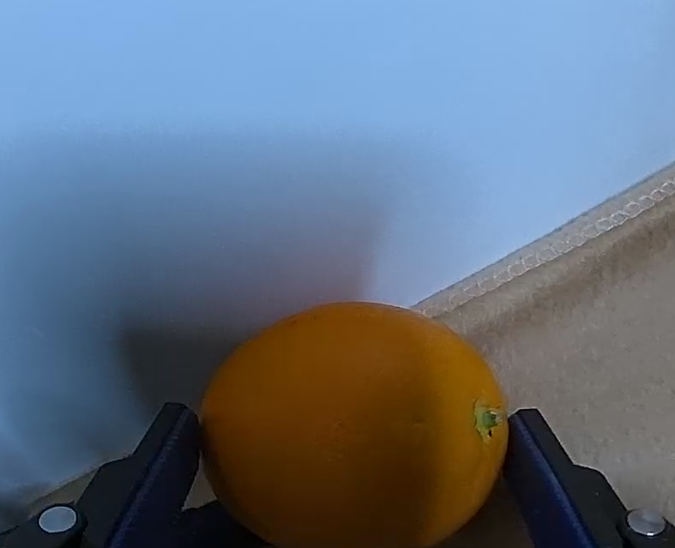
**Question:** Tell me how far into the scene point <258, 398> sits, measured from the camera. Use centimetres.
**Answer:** It's about 10.5 cm away.

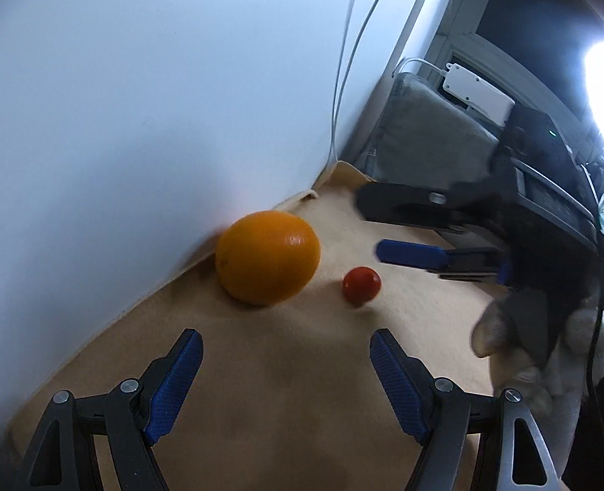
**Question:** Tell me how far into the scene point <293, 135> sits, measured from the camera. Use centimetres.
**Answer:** It's about 19.6 cm away.

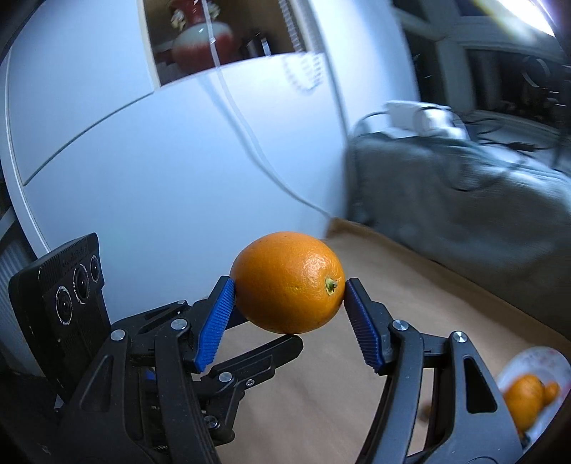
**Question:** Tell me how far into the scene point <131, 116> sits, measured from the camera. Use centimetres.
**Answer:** It's about 24.2 cm away.

